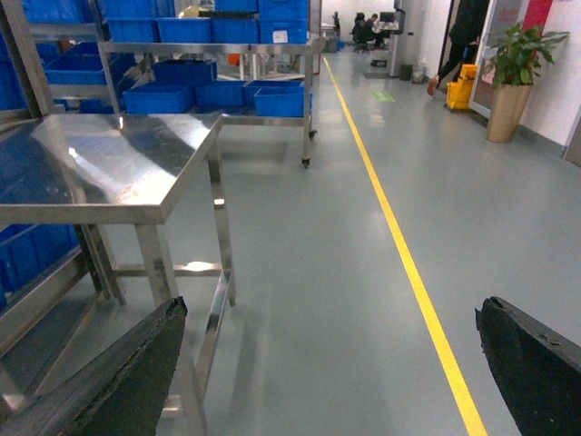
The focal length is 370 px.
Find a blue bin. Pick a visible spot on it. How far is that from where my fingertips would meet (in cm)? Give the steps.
Where the fingertips would meet: at (328, 308), depth ≈ 10.1 cm
Blue bin: at (194, 31), depth ≈ 247.8 cm
Ahead = object depth - fingertip depth = 247.8 - 10.1 = 237.7 cm
Right of the fingertips ≈ -70.6 cm
Down from the fingertips ≈ -136.3 cm
Total distance = sqrt(ahead^2 + right^2 + down^2) = sqrt(237.7^2 + (-70.6)^2 + (-136.3)^2) = 283.0 cm
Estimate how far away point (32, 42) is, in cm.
103.8
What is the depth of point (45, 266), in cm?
128.5
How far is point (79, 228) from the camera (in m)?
1.304
